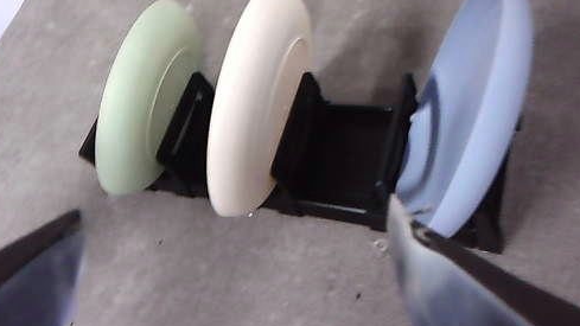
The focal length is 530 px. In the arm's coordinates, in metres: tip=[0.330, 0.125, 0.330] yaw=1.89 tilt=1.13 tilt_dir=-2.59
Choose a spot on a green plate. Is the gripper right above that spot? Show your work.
Green plate: pixel (142, 116)
Going straight down, the gripper lands: below the picture
Gap right in the picture ≈ -0.174 m
Gap up in the picture ≈ 0.235 m
Picture right, in the arm's axes = (cos(yaw), sin(yaw)) = (cos(1.89), sin(1.89)) = (-0.314, 0.949)
Picture up, in the arm's axes = (-sin(yaw), cos(yaw)) = (-0.949, -0.314)
Move = gap right * picture right + gap up * picture up = -0.174 * (-0.314, 0.949) + 0.235 * (-0.949, -0.314) = (-0.168, -0.239) m
New position = tip + move = (0.330, 0.125) + (-0.168, -0.239) = (0.162, -0.114) m
Length of the move = sqrt((-0.168)^2 + (-0.239)^2) = 0.292 m
Lined up (within 0.02 m)? 0.292 >= 0.02, so no
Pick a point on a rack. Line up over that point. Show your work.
Rack: pixel (345, 152)
Going straight down, the gripper lands: below the picture
Gap right in the picture ≈ -0.029 m
Gap up in the picture ≈ 0.233 m
Picture right, in the arm's axes = (cos(yaw), sin(yaw)) = (cos(1.89), sin(1.89)) = (-0.314, 0.949)
Picture up, in the arm's axes = (-sin(yaw), cos(yaw)) = (-0.949, -0.314)
Move = gap right * picture right + gap up * picture up = -0.029 * (-0.314, 0.949) + 0.233 * (-0.949, -0.314) = (-0.212, -0.101) m
New position = tip + move = (0.330, 0.125) + (-0.212, -0.101) = (0.118, 0.024) m
Length of the move = sqrt((-0.212)^2 + (-0.101)^2) = 0.235 m
Lined up to begin with (within 0.02 m)? 0.235 >= 0.02, so no
